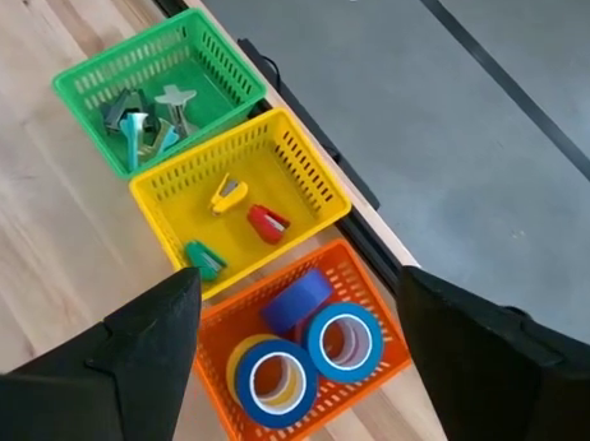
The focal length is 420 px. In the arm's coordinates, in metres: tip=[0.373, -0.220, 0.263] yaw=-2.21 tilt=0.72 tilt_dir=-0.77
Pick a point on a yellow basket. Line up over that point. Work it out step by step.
Yellow basket: pixel (264, 153)
Where the gripper would land: (246, 338)
Gap right in the image ≈ 0.016 m
Gap up in the image ≈ 0.178 m
Image right, in the arm's axes = (cos(yaw), sin(yaw)) = (cos(-2.21), sin(-2.21)) = (-0.597, -0.803)
Image up, in the arm's axes = (-sin(yaw), cos(yaw)) = (0.803, -0.597)
Move = gap right × image right + gap up × image up = 0.016 × (-0.597, -0.803) + 0.178 × (0.803, -0.597) = (0.133, -0.119) m
Target = tip + move = (0.373, -0.220) + (0.133, -0.119) = (0.506, -0.339) m
Distance to move = √(0.133² + (-0.119)²) = 0.178 m
Lined up already (within 0.02 m)? 0.178 ≥ 0.02, so no
